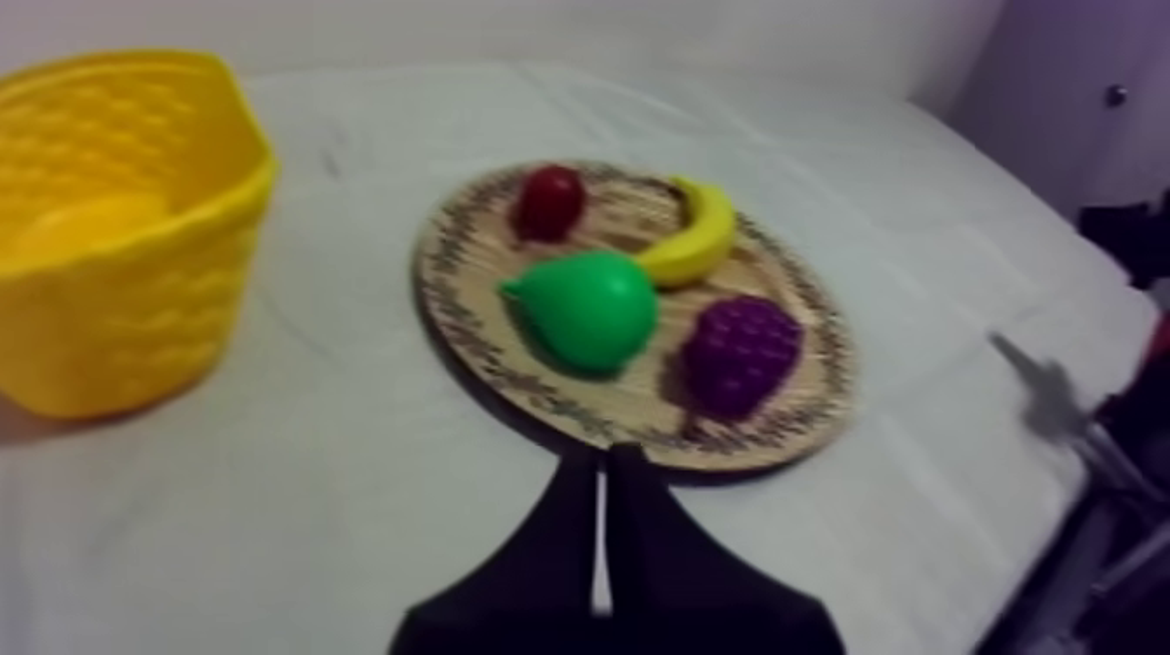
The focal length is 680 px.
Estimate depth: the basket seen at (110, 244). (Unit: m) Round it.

0.21 metres, roughly.

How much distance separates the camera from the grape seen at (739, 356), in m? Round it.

Somewhere near 0.38 metres.

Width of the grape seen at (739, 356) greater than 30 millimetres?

Yes.

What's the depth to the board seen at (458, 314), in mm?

Roughly 397 millimetres.

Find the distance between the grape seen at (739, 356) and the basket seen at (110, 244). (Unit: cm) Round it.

I get 32 centimetres.

